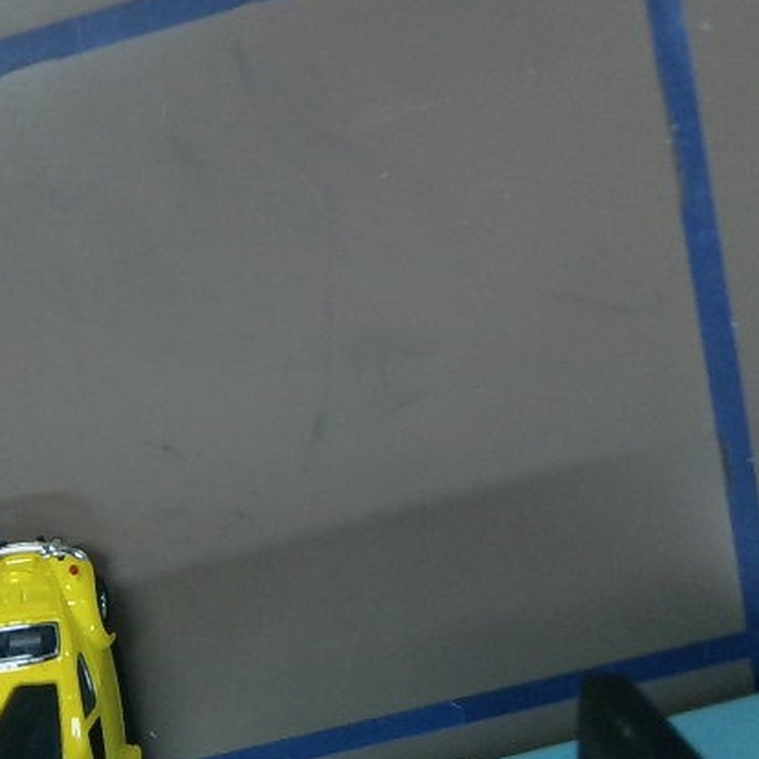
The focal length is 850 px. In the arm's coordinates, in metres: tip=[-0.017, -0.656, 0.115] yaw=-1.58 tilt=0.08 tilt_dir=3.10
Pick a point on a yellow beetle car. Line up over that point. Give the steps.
Yellow beetle car: at (33, 600)
Spot straight below the gripper: (290, 509)
Error right in the image ≈ -0.079 m
Error up in the image ≈ -0.020 m
Image right, in the arm's axes = (cos(yaw), sin(yaw)) = (cos(-1.58), sin(-1.58)) = (-0.009, -1.000)
Image up, in the arm's axes = (-sin(yaw), cos(yaw)) = (1.000, -0.009)
Move = error right × image right + error up × image up = -0.079 × (-0.009, -1.000) + (-0.020) × (1.000, -0.009) = (-0.019, 0.079) m
New position = tip + move = (-0.017, -0.656) + (-0.019, 0.079) = (-0.036, -0.577) m
Distance to move = √((-0.019)² + 0.079²) = 0.081 m
Lined up before the move (within 0.02 m)? 0.081 ≥ 0.02, so no
